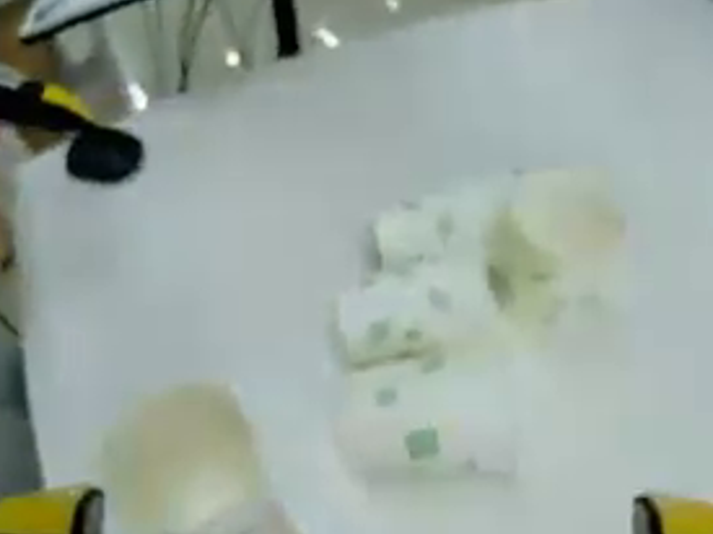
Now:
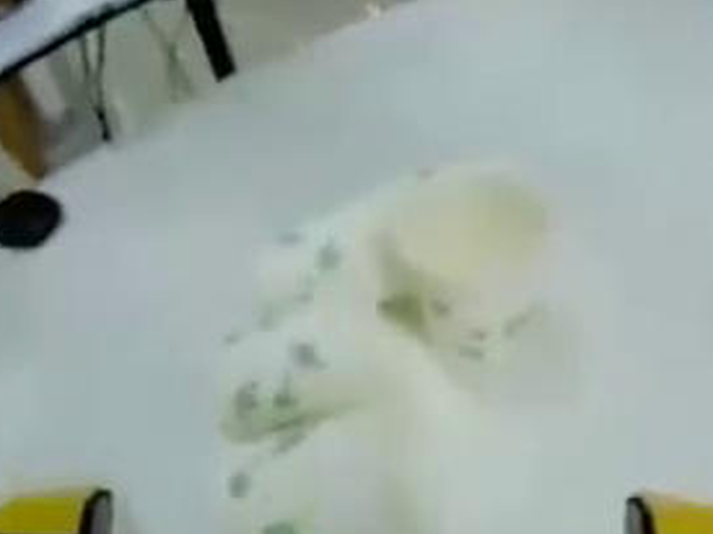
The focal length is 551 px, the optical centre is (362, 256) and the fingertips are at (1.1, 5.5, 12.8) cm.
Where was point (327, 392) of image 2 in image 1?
[451, 333]
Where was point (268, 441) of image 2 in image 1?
[397, 367]
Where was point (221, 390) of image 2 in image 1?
[353, 322]
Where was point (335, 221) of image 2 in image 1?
[447, 197]
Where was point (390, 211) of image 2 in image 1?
[500, 196]
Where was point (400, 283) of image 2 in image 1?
[505, 256]
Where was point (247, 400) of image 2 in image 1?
[381, 331]
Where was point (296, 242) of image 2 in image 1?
[416, 209]
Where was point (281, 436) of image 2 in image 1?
[415, 363]
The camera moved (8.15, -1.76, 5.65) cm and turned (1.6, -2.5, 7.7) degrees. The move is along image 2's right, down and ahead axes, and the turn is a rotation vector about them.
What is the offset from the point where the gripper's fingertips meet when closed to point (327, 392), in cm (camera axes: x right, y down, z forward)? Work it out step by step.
Same point in image 1: (451, 333)
Lens distortion: small
Without the rotation = (451, 333) rotated by (-1.6, 2.5, -7.7) degrees = (487, 335)
Parallax in x = 487 - 327 = 160 px
Pixels from centre = 487 - 362 = 125 px
Depth = (focal length * move right - pixels from centre * move ahead) / parallax = (551 * 8.15 - 125 * 5.65) / 160 = (4490.65 - 706.25) / 160 = 3784.4 / 160 = 23.7 cm
Right of the camera ~ -1.5 cm
Down from the camera ~ 6.0 cm
From the fingertips = (right, down, depth) - fingertips = (-1.5, 6.0, 23.7) - (1.1, 5.5, 12.8) = (-2.6, 0.5, 10.9) cm
Is that point where the fingertips would close? no
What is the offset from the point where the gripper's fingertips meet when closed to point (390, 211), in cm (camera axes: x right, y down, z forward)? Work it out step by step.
Same point in image 1: (500, 196)
Lens distortion: small
Without the rotation = (500, 196) rotated by (-1.6, 2.5, -7.7) degrees = (517, 191)
Parallax in x = 517 - 390 = 127 px
Pixels from centre = 517 - 362 = 155 px
Depth = (focal length * move right - pixels from centre * move ahead) / parallax = (551 * 8.15 - 155 * 5.65) / 127 = (4490.65 - 875.75) / 127 = 3614.9 / 127 = 28.5 cm
Right of the camera = (x - centre x) * depth / focal length = (390 - 362) * 28.5 / 551 = 1.4 cm
Down from the camera = (y - centre y) * depth / focal length = (211 - 256) * 28.5 / 551 = -2.3 cm
From the fingertips = (right, down, depth) - fingertips = (1.4, -2.3, 28.5) - (1.1, 5.5, 12.8) = (0.3, -7.8, 15.7) cm
Is that point where the fingertips would close? no
